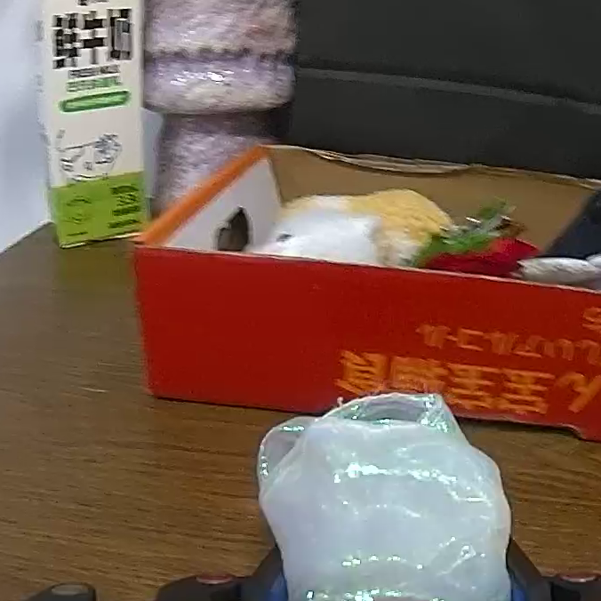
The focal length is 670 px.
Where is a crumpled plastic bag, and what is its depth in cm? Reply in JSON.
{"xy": [388, 540], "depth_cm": 11.8}
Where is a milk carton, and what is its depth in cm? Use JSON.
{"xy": [92, 94], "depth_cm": 39.9}
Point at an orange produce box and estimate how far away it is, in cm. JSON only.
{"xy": [490, 362], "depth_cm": 26.1}
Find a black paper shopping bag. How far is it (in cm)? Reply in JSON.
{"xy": [480, 5], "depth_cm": 40.1}
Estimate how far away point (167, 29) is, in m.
0.402
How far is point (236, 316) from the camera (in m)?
0.256
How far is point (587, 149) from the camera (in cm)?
43.9
